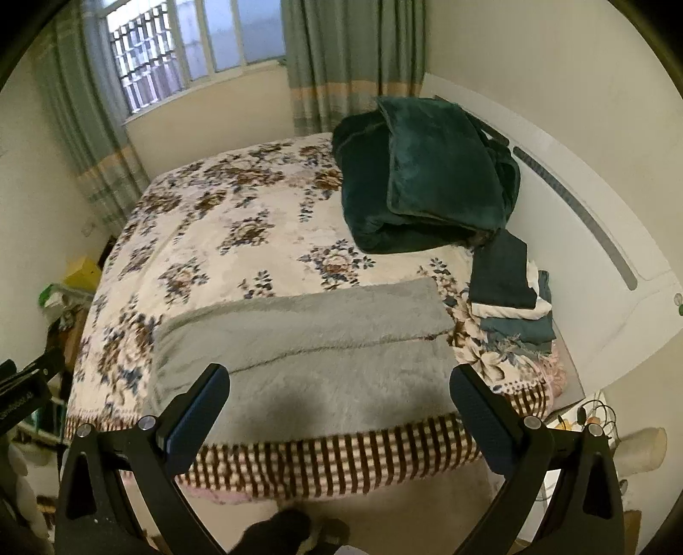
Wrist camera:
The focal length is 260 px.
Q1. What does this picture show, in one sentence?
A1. It shows a bedroom viewed from above, with bedding and folded clothes on a bed and two black grippers in the foreground.

Q2. If I'm looking through this camera, how far away is pixel (406, 101) in centimetres? A rough figure will do.
A2. 79 centimeters

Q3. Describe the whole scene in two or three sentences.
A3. A bed with a floral sheet and a checked edge stands in a bedroom, with a grey fuzzy cover laid across it and a dark green blanket piled near the white headboard. Folded clothes are stacked beside the blanket, and green curtains hang at a barred window. Two dark gripper devices reach in from the lower edge of the view.

Q4. distance camera the checked bed skirt @ (342, 457)
In centimetres, please. A rough figure will do.
A4. 50 centimeters

Q5. What's the depth of pixel (176, 184) in this frame in centimetres? A rough figure will do.
A5. 122 centimeters

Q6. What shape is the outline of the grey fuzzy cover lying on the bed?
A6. Roughly rectangular

